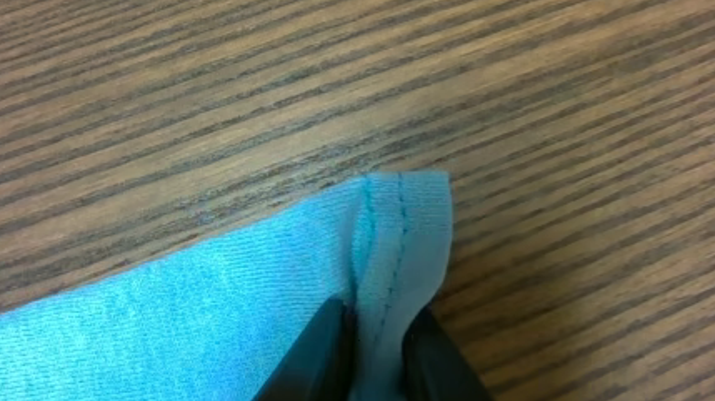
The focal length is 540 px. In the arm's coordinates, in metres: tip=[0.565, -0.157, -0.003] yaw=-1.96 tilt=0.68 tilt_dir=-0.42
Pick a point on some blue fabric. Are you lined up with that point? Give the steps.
Blue fabric: pixel (142, 353)
Where the gripper would land if it went straight down: (372, 330)
Error right in the picture ≈ -0.039 m
Error up in the picture ≈ -0.004 m
Picture right, in the arm's axes = (cos(yaw), sin(yaw)) = (cos(-1.96), sin(-1.96)) = (-0.379, -0.925)
Picture up, in the arm's axes = (-sin(yaw), cos(yaw)) = (0.925, -0.379)
Move = error right * picture right + error up * picture up = -0.039 * (-0.379, -0.925) + (-0.004) * (0.925, -0.379) = (0.011, 0.038) m
Target = tip + move = (0.565, -0.157) + (0.011, 0.038) = (0.576, -0.119) m
Length of the move = sqrt(0.011^2 + 0.038^2) = 0.040 m
Lined up (within 0.02 m)? 0.040 >= 0.02, so no
